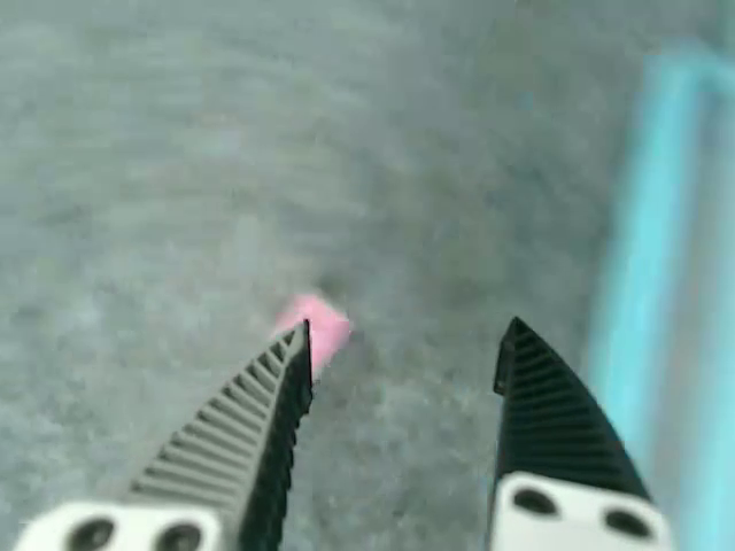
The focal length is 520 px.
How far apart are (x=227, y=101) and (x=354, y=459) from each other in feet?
0.424

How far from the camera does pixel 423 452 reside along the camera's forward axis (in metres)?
0.188

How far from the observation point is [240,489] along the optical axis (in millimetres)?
81

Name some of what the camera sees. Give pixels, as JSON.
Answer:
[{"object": "eraser", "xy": [316, 325]}]

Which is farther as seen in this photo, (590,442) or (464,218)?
(464,218)

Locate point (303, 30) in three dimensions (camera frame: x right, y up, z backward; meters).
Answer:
(-0.019, 0.077, -0.161)

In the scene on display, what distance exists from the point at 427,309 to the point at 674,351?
93 mm

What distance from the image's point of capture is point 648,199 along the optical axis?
178 millimetres

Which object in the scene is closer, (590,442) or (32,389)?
(590,442)

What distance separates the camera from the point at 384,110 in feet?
0.544

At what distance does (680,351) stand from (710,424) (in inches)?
1.29

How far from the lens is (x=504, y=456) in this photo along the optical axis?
0.295 ft

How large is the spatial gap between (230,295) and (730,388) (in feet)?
0.612

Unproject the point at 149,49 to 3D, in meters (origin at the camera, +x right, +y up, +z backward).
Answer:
(-0.066, 0.070, -0.159)

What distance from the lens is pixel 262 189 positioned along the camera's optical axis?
16.8 centimetres

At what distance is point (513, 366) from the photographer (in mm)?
113

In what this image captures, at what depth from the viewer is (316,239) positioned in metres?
0.172
